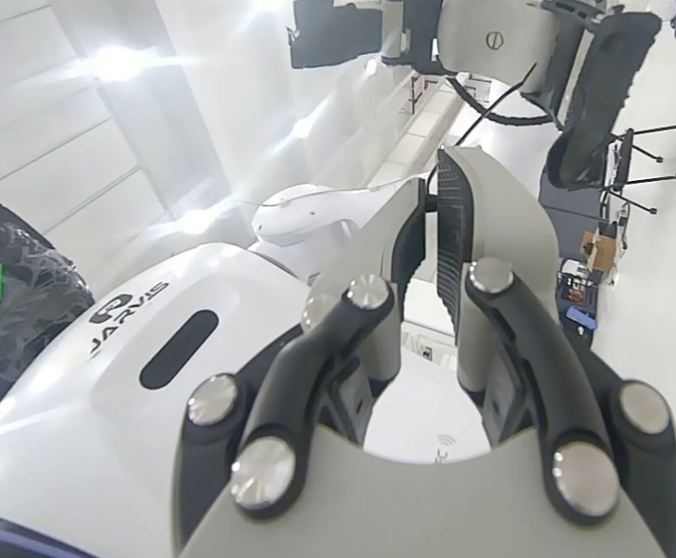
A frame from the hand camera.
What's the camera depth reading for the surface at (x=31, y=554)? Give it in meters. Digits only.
0.38
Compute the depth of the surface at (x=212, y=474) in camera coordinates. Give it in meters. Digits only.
0.08
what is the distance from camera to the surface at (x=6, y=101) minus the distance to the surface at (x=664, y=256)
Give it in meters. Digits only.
1.12
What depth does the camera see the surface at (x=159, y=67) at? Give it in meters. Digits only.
4.26
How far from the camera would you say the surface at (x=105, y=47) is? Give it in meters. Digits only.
3.91
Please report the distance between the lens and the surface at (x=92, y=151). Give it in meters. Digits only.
4.19
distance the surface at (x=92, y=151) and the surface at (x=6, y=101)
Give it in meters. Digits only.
0.69
